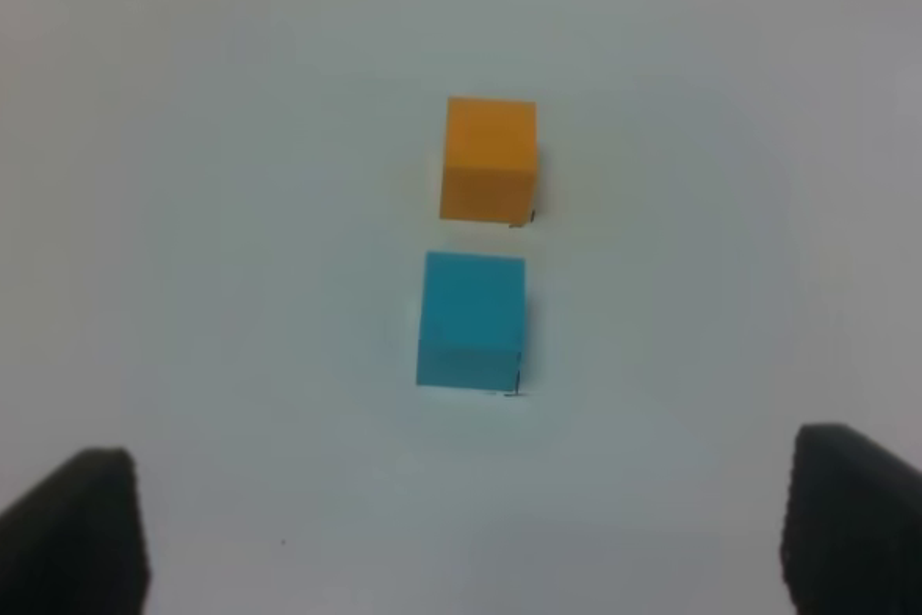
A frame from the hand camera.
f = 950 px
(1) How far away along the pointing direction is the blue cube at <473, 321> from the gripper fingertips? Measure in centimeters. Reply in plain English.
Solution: About 22.6 cm along the axis.
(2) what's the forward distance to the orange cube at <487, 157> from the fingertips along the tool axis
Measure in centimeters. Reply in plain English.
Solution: About 29.3 cm, forward only.
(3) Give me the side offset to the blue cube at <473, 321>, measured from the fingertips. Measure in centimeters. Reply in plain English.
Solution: My estimate is 2.3 cm right.
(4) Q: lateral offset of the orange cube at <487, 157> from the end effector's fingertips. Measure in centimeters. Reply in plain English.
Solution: Roughly 3.4 cm right for the orange cube at <487, 157>.
